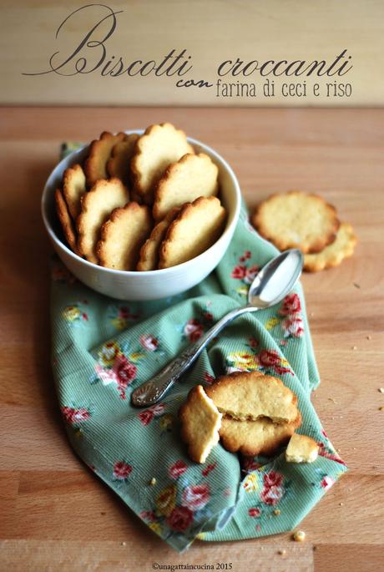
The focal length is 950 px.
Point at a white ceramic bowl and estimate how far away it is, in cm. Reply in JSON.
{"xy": [149, 278], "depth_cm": 59.9}
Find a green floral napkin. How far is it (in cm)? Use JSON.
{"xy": [154, 431], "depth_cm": 57.1}
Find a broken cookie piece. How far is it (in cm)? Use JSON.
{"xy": [199, 424], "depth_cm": 55.5}
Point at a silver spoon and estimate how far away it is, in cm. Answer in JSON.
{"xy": [258, 299], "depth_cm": 64.0}
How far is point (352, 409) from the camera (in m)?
0.60
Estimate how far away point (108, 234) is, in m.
0.60
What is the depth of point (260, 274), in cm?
65.4
